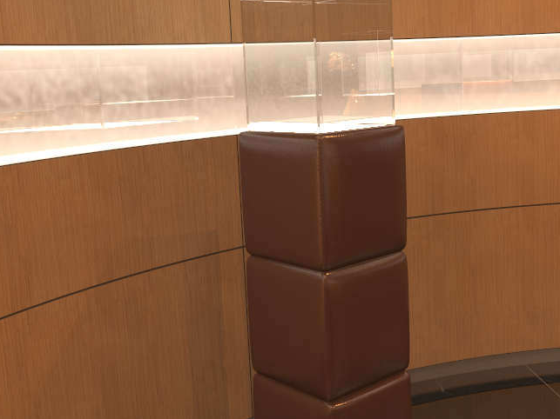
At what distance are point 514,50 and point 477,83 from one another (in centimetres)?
26

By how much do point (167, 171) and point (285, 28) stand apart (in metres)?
0.86

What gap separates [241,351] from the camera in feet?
11.8

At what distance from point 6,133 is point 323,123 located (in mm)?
1082

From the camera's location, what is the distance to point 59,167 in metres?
2.82

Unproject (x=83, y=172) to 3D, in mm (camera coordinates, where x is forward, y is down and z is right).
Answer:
(2906, -140, -741)

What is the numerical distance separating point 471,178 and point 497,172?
0.51ft

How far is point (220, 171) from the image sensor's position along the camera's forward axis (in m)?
3.42

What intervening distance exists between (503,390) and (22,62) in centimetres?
291

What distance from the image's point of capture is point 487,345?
169 inches

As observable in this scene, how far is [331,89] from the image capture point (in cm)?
268

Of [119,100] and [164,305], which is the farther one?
[164,305]

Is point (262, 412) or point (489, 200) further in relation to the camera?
point (489, 200)

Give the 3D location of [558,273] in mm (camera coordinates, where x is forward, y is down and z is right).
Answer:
(4294, 355, 1548)

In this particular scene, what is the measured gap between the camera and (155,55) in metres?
3.13

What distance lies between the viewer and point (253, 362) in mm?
3114

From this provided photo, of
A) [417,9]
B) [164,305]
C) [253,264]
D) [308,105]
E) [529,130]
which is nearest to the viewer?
[308,105]

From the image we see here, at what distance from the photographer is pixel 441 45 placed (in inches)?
155

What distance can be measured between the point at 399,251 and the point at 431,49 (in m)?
1.39

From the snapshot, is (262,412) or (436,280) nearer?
(262,412)

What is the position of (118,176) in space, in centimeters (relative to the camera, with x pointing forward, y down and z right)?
(304, -13, -64)

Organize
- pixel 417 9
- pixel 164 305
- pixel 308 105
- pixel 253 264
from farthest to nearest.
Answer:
pixel 417 9
pixel 164 305
pixel 253 264
pixel 308 105

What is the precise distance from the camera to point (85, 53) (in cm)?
288
